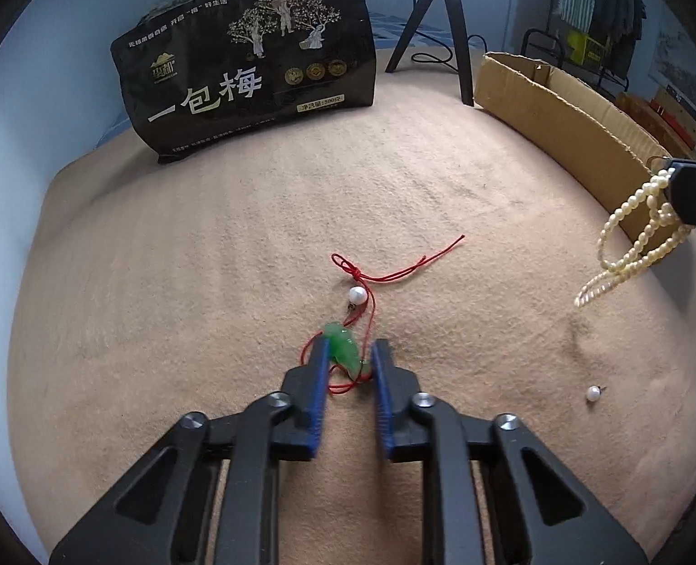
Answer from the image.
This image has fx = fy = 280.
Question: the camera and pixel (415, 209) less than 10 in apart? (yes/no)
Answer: yes

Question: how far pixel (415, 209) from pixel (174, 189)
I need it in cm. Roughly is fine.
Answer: 19 cm

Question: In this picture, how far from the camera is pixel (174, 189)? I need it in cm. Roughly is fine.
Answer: 19 cm

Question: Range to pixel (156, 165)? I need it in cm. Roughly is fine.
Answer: 22 cm

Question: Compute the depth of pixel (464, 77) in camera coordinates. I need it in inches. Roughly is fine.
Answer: 9 in

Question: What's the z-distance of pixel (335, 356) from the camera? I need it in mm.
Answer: 120 mm

